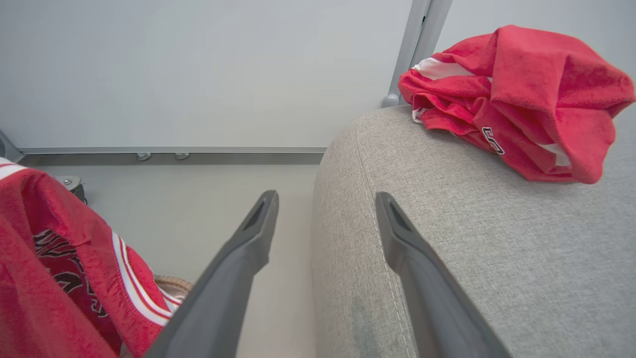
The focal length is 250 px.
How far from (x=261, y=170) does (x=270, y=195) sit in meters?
0.612

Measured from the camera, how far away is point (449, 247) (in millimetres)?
167

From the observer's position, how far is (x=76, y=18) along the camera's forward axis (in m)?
0.411

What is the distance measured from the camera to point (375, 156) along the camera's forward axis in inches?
9.84

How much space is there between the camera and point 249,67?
50.9cm

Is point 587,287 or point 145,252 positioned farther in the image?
point 145,252

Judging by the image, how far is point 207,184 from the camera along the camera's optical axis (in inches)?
25.45

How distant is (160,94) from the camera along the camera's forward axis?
529 millimetres

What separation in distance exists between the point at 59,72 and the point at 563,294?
31.90 inches

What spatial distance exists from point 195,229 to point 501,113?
58.3cm

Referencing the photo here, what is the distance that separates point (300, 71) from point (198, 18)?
21.2 cm

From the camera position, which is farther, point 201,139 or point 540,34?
point 201,139

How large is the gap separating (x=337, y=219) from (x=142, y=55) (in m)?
0.518

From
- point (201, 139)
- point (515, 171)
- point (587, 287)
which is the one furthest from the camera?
point (201, 139)

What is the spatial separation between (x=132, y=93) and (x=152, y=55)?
0.353 ft

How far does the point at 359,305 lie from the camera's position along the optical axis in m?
0.178

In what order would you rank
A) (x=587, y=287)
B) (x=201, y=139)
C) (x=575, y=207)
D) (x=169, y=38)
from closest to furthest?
(x=587, y=287) < (x=575, y=207) < (x=169, y=38) < (x=201, y=139)

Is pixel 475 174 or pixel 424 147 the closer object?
pixel 475 174

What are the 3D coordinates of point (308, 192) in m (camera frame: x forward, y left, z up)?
(0.651, 0.024, -0.039)

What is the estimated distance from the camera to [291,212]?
0.600 metres

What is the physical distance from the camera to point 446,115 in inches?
9.33

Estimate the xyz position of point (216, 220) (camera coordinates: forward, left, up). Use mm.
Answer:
(572, 239, -100)

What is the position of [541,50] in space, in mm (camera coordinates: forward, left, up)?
(168, -162, 93)
